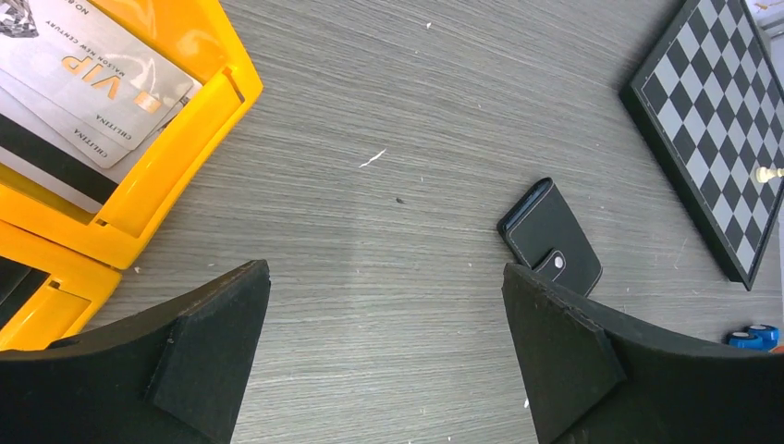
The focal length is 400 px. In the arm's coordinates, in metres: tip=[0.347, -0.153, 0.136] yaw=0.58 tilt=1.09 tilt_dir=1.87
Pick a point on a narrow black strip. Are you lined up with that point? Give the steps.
Narrow black strip: at (20, 141)
Where the gripper would land, going straight down: (296, 275)
Gap right in the picture ~ -0.137 m
Gap up in the picture ~ 0.062 m
Picture right, in the arm's axes = (cos(yaw), sin(yaw)) = (cos(0.58), sin(0.58)) = (0.836, 0.548)
Picture up, in the arm's axes = (-sin(yaw), cos(yaw)) = (-0.548, 0.836)
Move = gap right * picture right + gap up * picture up = -0.137 * (0.836, 0.548) + 0.062 * (-0.548, 0.836) = (-0.149, -0.023) m
Goal = tip + move = (0.347, -0.153) + (-0.149, -0.023) = (0.198, -0.176) m
Length of the move = sqrt((-0.149)**2 + (-0.023)**2) = 0.151 m
Lined up (within 0.02 m)? 0.151 >= 0.02, so no
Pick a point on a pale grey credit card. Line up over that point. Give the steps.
Pale grey credit card: at (79, 60)
Where the gripper would land, going straight down: (296, 275)
Gap right in the picture ~ -0.119 m
Gap up in the picture ~ 0.107 m
Picture right, in the arm's axes = (cos(yaw), sin(yaw)) = (cos(0.58), sin(0.58)) = (0.836, 0.548)
Picture up, in the arm's axes = (-sin(yaw), cos(yaw)) = (-0.548, 0.836)
Move = gap right * picture right + gap up * picture up = -0.119 * (0.836, 0.548) + 0.107 * (-0.548, 0.836) = (-0.158, 0.024) m
Goal = tip + move = (0.347, -0.153) + (-0.158, 0.024) = (0.189, -0.129) m
Length of the move = sqrt((-0.158)**2 + 0.024**2) = 0.160 m
Lined up already (within 0.02 m)? 0.160 >= 0.02, so no
